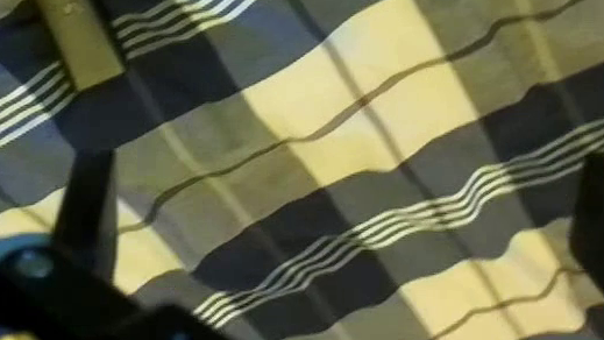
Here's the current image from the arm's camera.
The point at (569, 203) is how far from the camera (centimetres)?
83.5 cm
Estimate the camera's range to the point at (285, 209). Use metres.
0.784 m
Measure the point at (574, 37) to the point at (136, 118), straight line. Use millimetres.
360 mm
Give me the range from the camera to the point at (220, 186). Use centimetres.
75.5 cm
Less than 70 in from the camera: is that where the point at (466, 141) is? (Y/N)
Y
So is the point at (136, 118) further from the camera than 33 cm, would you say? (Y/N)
Y
